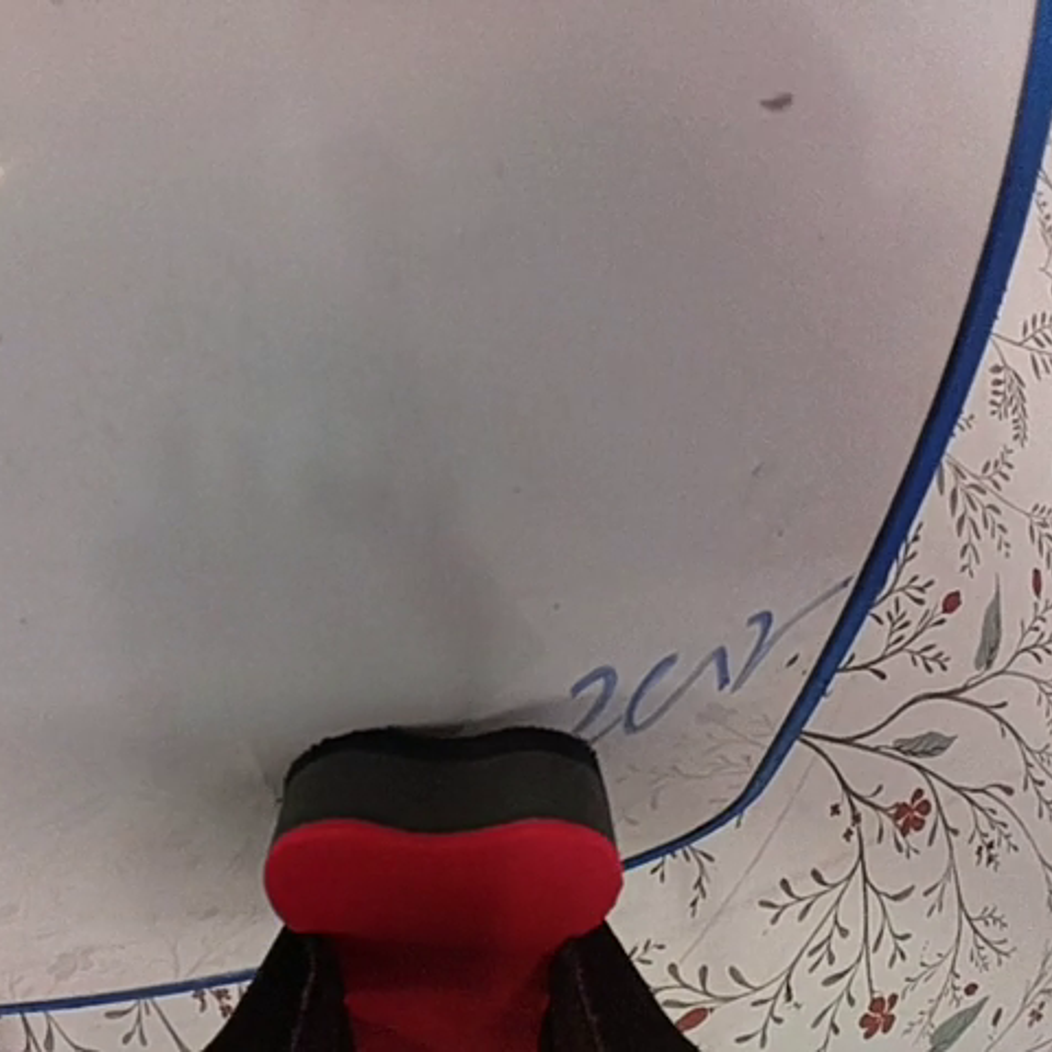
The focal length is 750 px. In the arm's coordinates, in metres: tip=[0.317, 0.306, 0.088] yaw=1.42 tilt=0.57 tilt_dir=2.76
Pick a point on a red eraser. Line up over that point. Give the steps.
Red eraser: at (446, 871)
Going straight down, the gripper lands at: (445, 904)
Offset right in the image ≈ -0.003 m
Offset up in the image ≈ 0.015 m
Image right, in the arm's axes = (cos(yaw), sin(yaw)) = (cos(1.42), sin(1.42)) = (0.150, 0.989)
Image up, in the arm's axes = (-sin(yaw), cos(yaw)) = (-0.989, 0.150)
Move = offset right × image right + offset up × image up = -0.003 × (0.150, 0.989) + 0.015 × (-0.989, 0.150) = (-0.015, -0.001) m
New position = tip + move = (0.317, 0.306) + (-0.015, -0.001) = (0.302, 0.305) m
Length of the move = √((-0.015)² + (-0.001)²) = 0.015 m
Lined up before the move (within 0.02 m)? 0.015 < 0.02, so yes
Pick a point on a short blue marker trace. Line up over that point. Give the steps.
Short blue marker trace: at (687, 684)
Going straight down, the gripper lands at: (445, 904)
Offset right in the image ≈ 0.033 m
Offset up in the image ≈ 0.029 m
Image right, in the arm's axes = (cos(yaw), sin(yaw)) = (cos(1.42), sin(1.42)) = (0.150, 0.989)
Image up, in the arm's axes = (-sin(yaw), cos(yaw)) = (-0.989, 0.150)
Move = offset right × image right + offset up × image up = 0.033 × (0.150, 0.989) + 0.029 × (-0.989, 0.150) = (-0.024, 0.037) m
New position = tip + move = (0.317, 0.306) + (-0.024, 0.037) = (0.293, 0.343) m
Length of the move = √((-0.024)² + 0.037²) = 0.044 m
Lined up before the move (within 0.02 m)? 0.044 ≥ 0.02, so no
